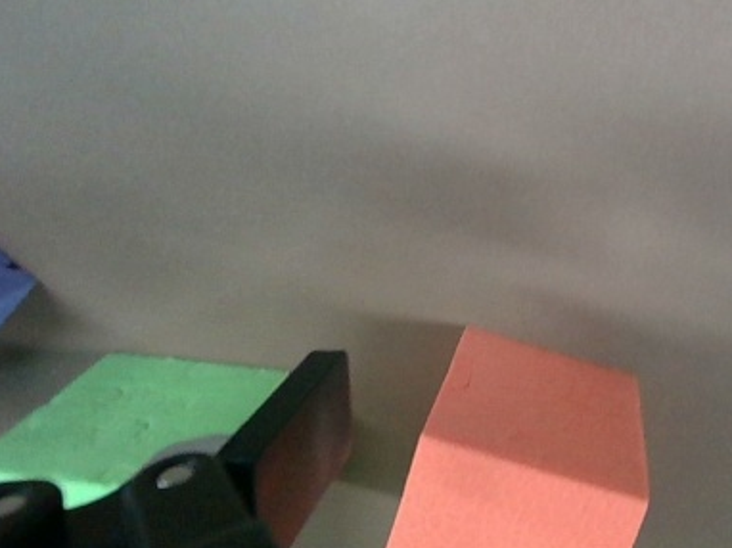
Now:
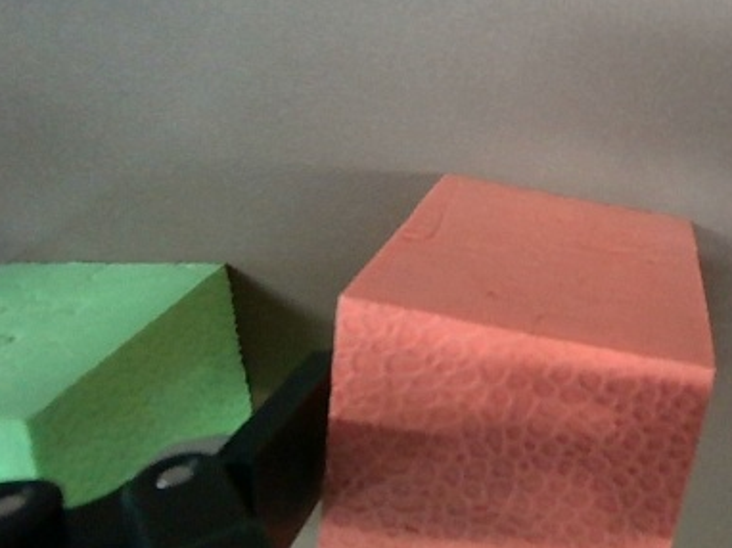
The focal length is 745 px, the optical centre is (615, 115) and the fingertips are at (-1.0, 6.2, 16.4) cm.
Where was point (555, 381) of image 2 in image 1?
[553, 507]
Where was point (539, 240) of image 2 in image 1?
[538, 392]
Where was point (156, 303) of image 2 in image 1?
[247, 405]
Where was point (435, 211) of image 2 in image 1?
[467, 363]
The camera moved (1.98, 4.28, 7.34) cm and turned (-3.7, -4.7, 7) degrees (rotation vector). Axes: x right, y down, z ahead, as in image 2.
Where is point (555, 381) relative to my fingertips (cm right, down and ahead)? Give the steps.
Same point in image 1: (553, 507)
Lens distortion: small
Corrected for the turn = (553, 507) rotated by (3.7, 4.7, -7) degrees = (659, 448)
Disparity in x = 659 - 555 = 104 px
Pixels from centre = 659 - 615 = 44 px
Depth = (focal length * move right - pixels from centre * move ahead) / disparity = (745 * 1.98 - 44 * 7.34) / 104 = (1475.1 - 322.96) / 104 = 1152.14 / 104 = 11.1 cm
Right of the camera = (x - centre x) * depth / focal length = (555 - 615) * 11.1 / 745 = -0.9 cm
Down from the camera = (y - centre y) * depth / focal length = (381 - 115) * 11.1 / 745 = 4.0 cm
Offset = (right, down, depth) - fingertips = (-0.9, 4.0, 11.1) - (-1.0, 6.2, 16.4) = (0.1, -2.2, -5.3) cm
Between the fingers? no
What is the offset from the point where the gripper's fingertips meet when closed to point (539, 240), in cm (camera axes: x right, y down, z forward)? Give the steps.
Same point in image 1: (538, 392)
Lens distortion: small
Corrected for the turn = (538, 392) rotated by (3.7, 4.7, -7) degrees = (631, 341)
Disparity in y = 341 - 240 = 101 px
Pixels from centre = 341 - 115 = 226 px
Depth = (focal length * move down - pixels from centre * move ahead) / disparity = (745 * 4.28 - 226 * 7.34) / 101 = (3188.6 - 1658.84) / 101 = 1529.76 / 101 = 15.1 cm
Right of the camera = (x - centre x) * depth / focal length = (539 - 615) * 15.1 / 745 = -1.5 cm
Down from the camera = (y - centre y) * depth / focal length = (240 - 115) * 15.1 / 745 = 2.5 cm
Offset = (right, down, depth) - fingertips = (-1.5, 2.5, 15.1) - (-1.0, 6.2, 16.4) = (-0.5, -3.7, -1.3) cm
Between the fingers? no
